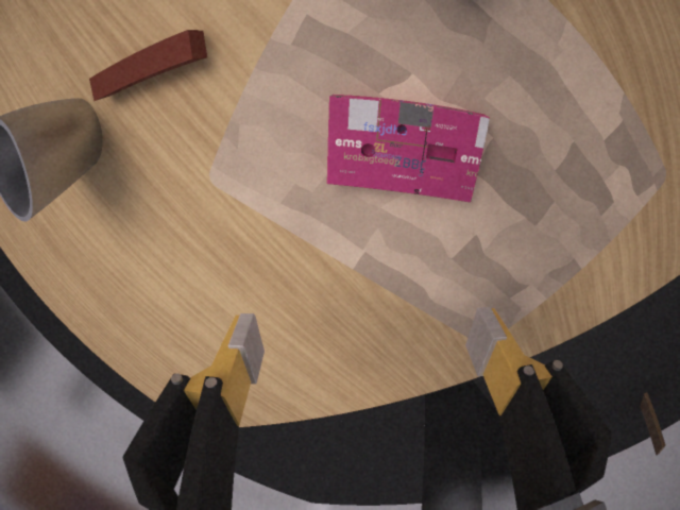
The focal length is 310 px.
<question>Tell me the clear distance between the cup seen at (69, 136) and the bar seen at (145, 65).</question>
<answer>0.021 metres.</answer>
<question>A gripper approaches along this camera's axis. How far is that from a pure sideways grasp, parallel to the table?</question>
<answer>54 degrees.</answer>
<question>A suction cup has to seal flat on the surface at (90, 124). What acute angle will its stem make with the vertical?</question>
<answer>79 degrees.</answer>
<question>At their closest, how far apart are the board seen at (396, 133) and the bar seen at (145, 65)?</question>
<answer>0.084 metres.</answer>
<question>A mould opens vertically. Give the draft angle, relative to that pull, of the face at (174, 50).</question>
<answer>90 degrees.</answer>
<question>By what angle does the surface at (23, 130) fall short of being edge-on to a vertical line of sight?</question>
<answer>2 degrees.</answer>
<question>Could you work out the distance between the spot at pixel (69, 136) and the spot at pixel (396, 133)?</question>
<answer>0.229 metres.</answer>
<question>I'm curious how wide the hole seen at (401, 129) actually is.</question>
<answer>0.005 metres.</answer>
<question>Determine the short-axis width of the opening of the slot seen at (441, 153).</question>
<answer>0.009 metres.</answer>
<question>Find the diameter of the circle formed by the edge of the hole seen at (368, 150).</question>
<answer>0.008 metres.</answer>
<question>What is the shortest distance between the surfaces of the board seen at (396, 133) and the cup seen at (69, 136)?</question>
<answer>0.192 metres.</answer>
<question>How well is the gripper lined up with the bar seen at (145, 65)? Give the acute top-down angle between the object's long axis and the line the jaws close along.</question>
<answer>4 degrees.</answer>
